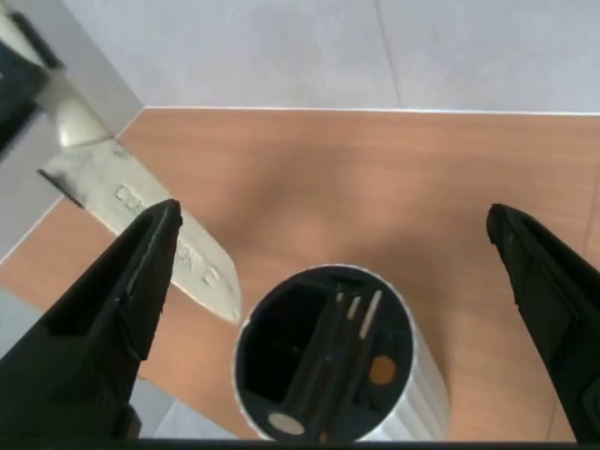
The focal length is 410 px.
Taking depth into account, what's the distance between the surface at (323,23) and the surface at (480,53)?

10.2 in

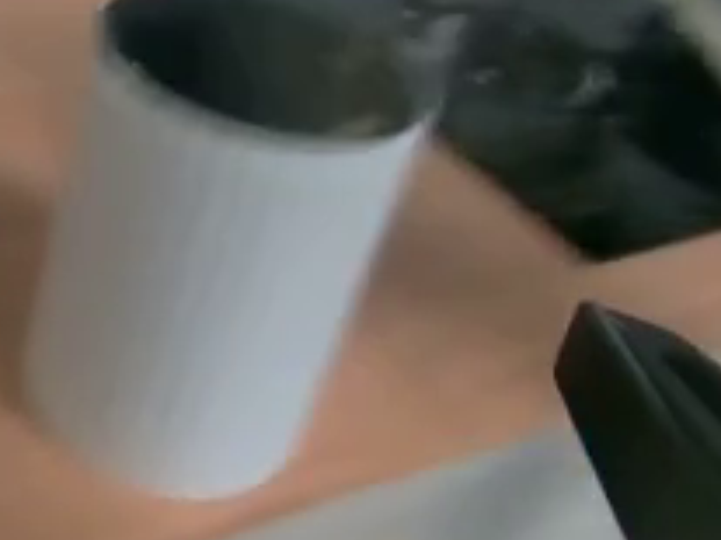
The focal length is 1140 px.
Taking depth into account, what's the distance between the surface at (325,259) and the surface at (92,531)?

6.6 in

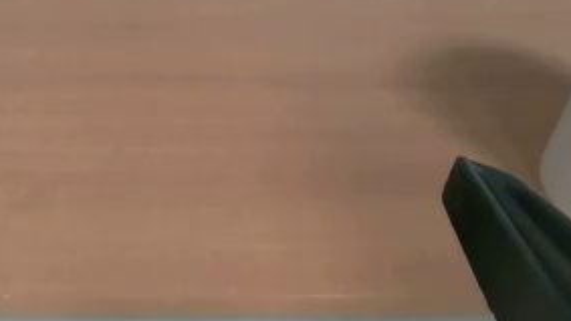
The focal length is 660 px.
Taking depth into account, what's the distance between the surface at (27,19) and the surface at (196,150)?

11.3 in

